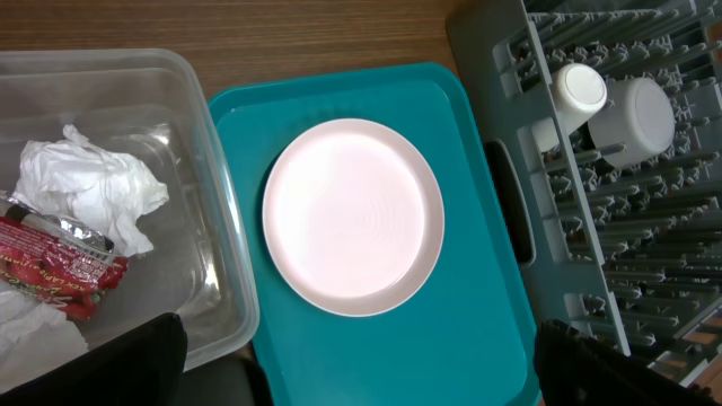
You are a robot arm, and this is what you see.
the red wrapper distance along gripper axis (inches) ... 4.6
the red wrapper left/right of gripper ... left
